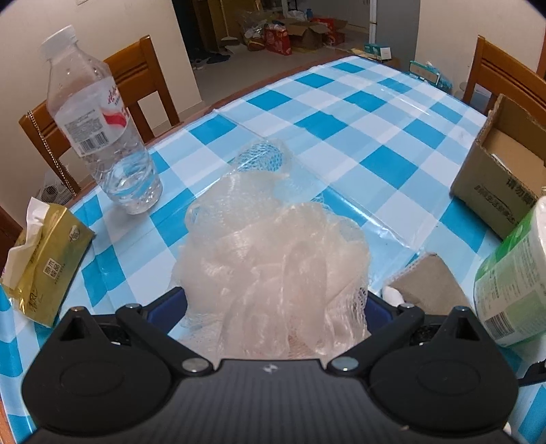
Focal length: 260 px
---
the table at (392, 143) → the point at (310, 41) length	2971mm
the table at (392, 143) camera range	292mm
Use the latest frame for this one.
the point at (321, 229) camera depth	144mm
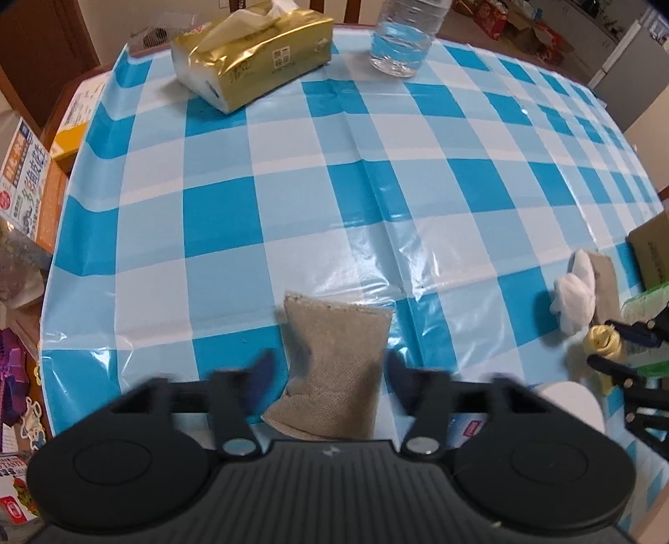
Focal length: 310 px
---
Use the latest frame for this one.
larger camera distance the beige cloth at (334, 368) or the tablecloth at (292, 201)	the tablecloth
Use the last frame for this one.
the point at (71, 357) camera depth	137mm
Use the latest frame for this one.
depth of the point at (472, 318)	203mm
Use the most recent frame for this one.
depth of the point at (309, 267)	200mm
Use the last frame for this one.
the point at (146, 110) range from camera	231mm
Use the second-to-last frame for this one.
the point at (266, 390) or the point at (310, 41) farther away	the point at (310, 41)
